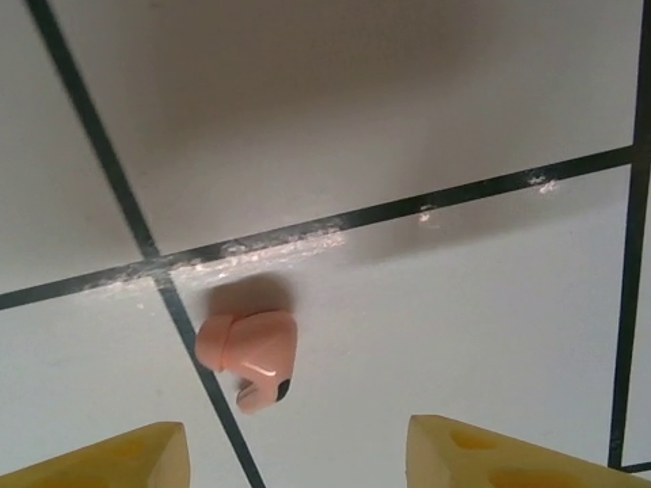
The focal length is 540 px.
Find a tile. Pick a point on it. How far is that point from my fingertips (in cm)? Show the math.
Where the fingertips would meet: pixel (296, 448), depth: about 9.3 cm
Tile: pixel (286, 72), depth: about 9.4 cm
Forward = object depth - fingertip depth = 9.4 - 9.3 = 0.1 cm
Right of the fingertips: about -0.2 cm
Down from the fingertips: about -6.6 cm
Total distance = sqrt(forward^2 + right^2 + down^2) = sqrt(0.1^2 + (-0.2)^2 + (-6.6)^2) = 6.6 cm
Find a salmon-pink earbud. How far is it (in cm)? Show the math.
Pixel: (255, 346)
Edges: (200, 361), (293, 361)
Span in pixels = 293 - 200 = 93 px
Actual span: about 2.0 cm
Depth = focal length * actual span / span in pixels = 540 * 2.0 / 93 = 11.6 cm
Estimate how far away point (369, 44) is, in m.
0.09
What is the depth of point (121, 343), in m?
0.13
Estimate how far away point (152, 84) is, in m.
0.10
